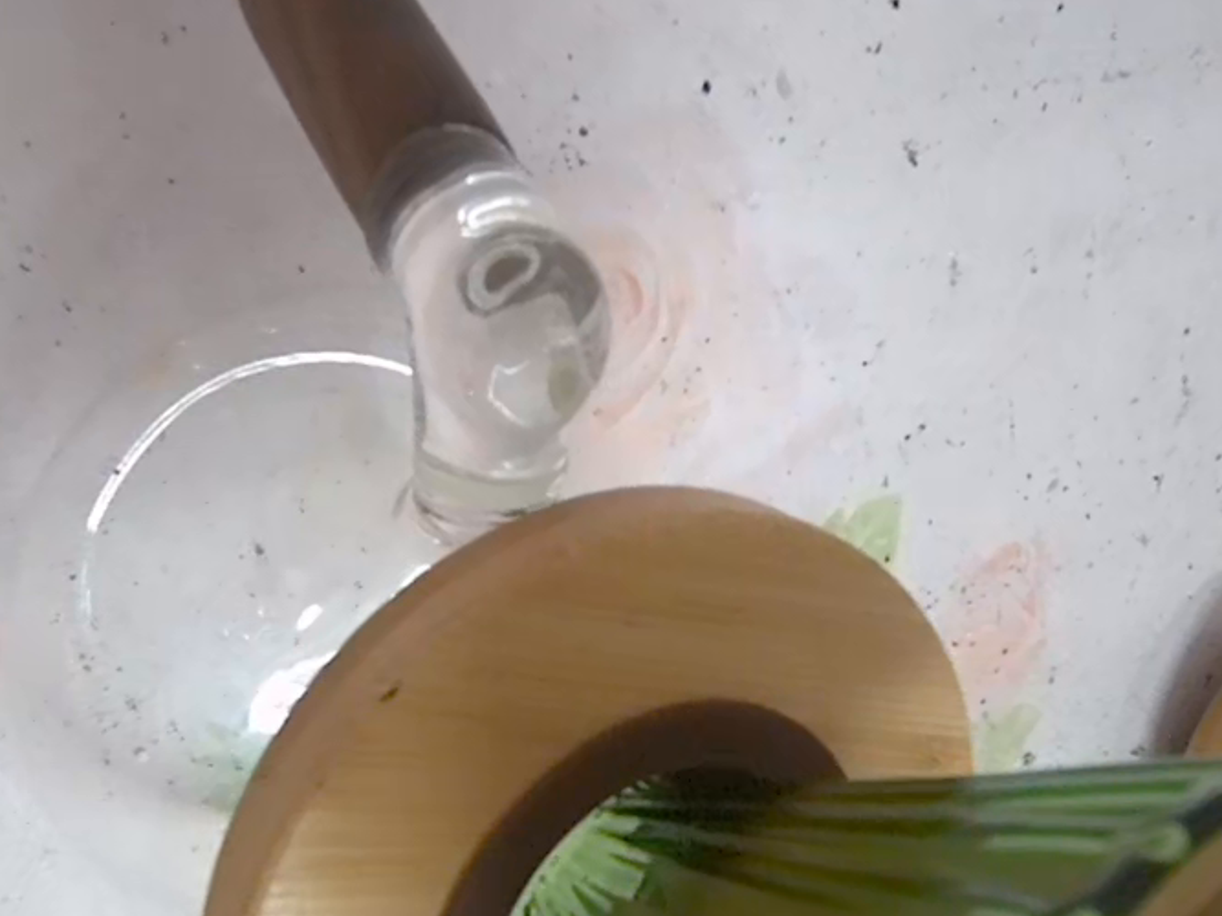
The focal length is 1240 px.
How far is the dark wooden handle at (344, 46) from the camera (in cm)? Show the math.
True span ≈ 2.0 cm
Opposite edges: (281, 85), (417, 2)
Span in pixels = √((417 − 281)² + (85 − 2)²) = 159 px
Depth = focal length × true span / span in pixels = 1240 × 2.0 / 159 = 15.6 cm
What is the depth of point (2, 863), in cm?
22.6
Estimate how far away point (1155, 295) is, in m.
0.34
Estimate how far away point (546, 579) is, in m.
0.12
